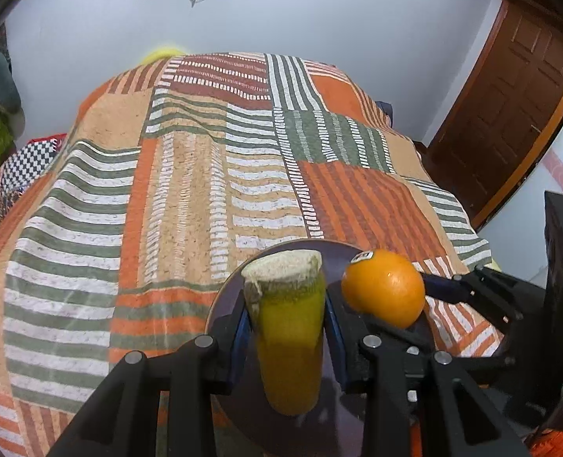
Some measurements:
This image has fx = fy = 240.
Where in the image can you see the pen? No pen visible.
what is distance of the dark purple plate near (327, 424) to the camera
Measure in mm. 128 mm.
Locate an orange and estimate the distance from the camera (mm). (384, 292), 133 mm
